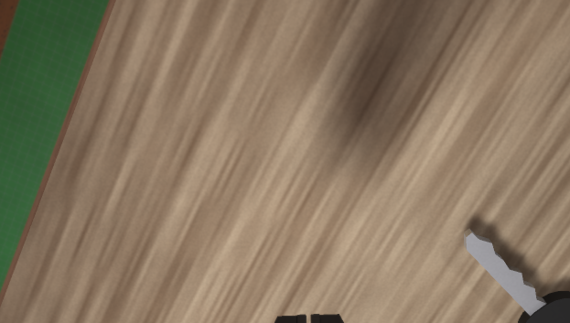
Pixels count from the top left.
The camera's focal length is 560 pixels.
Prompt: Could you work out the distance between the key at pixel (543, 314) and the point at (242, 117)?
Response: 0.101 m.

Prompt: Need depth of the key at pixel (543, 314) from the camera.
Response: 0.158 m.

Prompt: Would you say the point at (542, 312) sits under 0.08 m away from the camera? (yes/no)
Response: No.

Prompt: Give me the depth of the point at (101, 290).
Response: 0.163 m.

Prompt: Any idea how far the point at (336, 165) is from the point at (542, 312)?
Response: 0.073 m.

